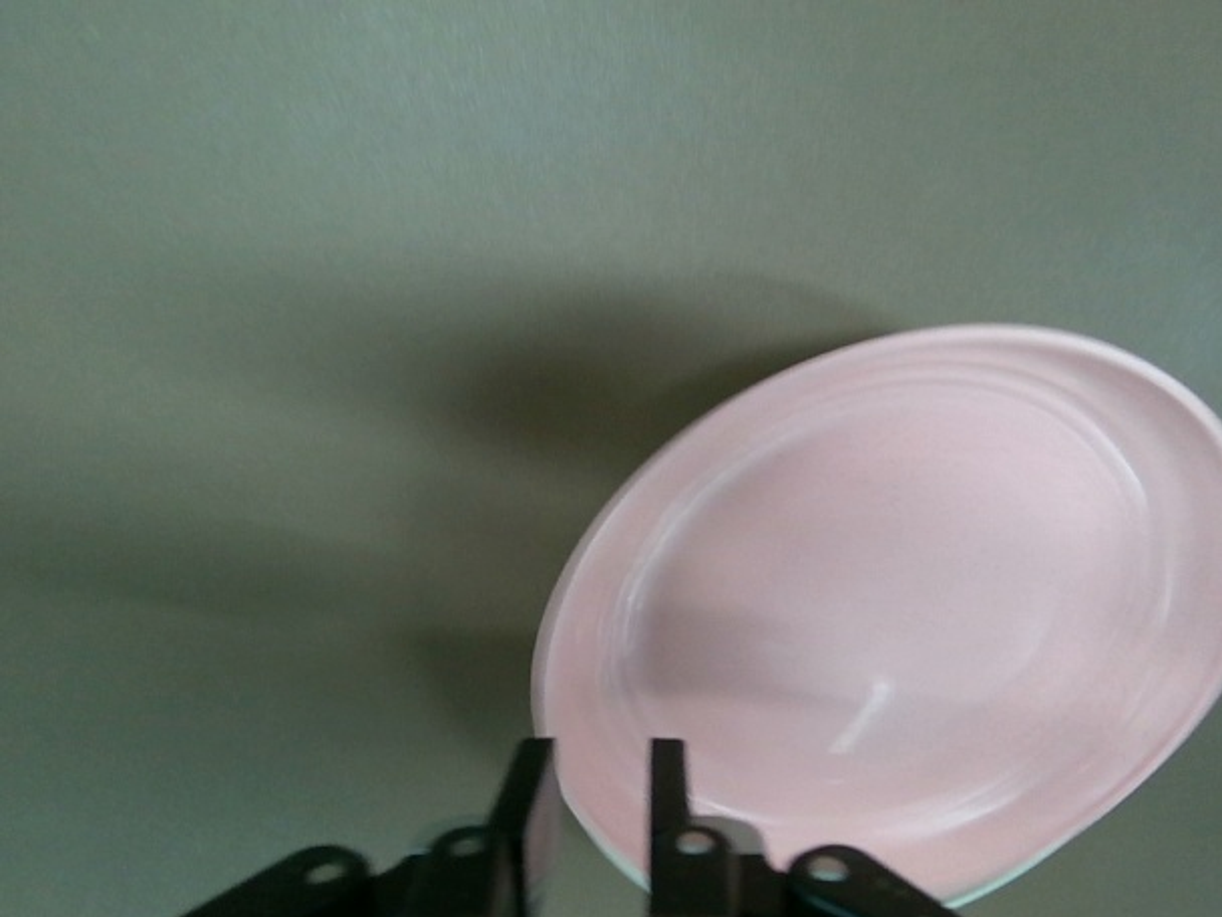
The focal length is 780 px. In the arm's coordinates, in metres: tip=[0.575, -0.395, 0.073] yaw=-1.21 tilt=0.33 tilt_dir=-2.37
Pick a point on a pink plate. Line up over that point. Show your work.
Pink plate: at (905, 604)
Where the gripper would land: (584, 637)
Error right in the image ≈ 0.097 m
Error up in the image ≈ -0.003 m
Image right, in the arm's axes = (cos(yaw), sin(yaw)) = (cos(-1.21), sin(-1.21)) = (0.353, -0.936)
Image up, in the arm's axes = (-sin(yaw), cos(yaw)) = (0.936, 0.353)
Move = error right · image right + error up · image up = 0.097 · (0.353, -0.936) + (-0.003) · (0.936, 0.353) = (0.031, -0.092) m
Target = tip + move = (0.575, -0.395) + (0.031, -0.092) = (0.606, -0.487) m
Distance to move = √(0.031² + (-0.092)²) = 0.097 m
Lined up before the move (within 0.02 m)? 0.097 ≥ 0.02, so no
